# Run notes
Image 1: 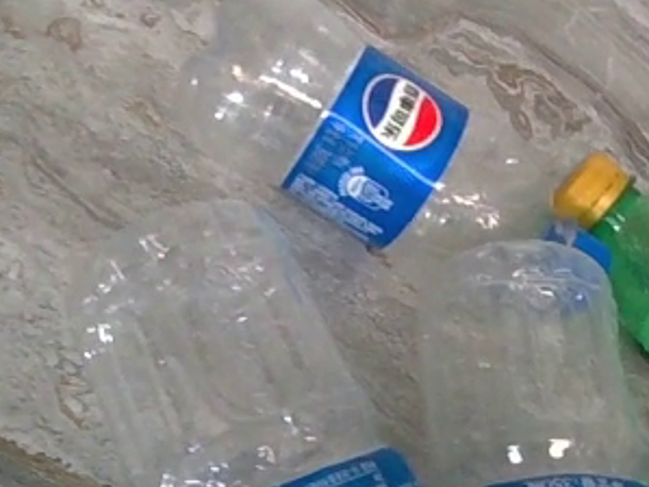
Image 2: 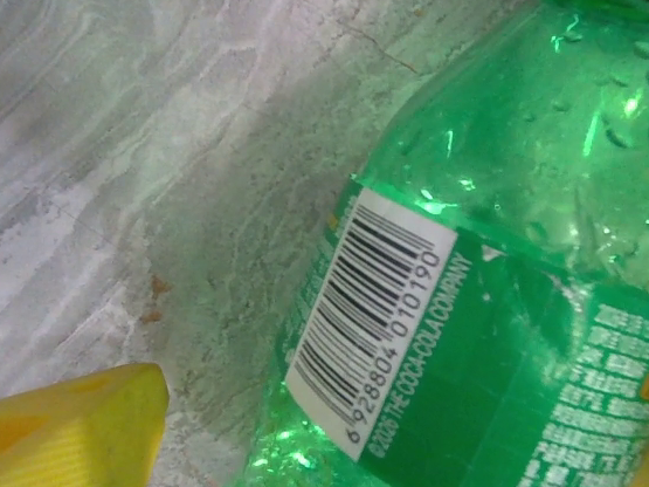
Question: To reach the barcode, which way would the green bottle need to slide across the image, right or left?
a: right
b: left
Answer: b: left

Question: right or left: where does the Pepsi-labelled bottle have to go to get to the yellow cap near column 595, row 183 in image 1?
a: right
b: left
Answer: a: right

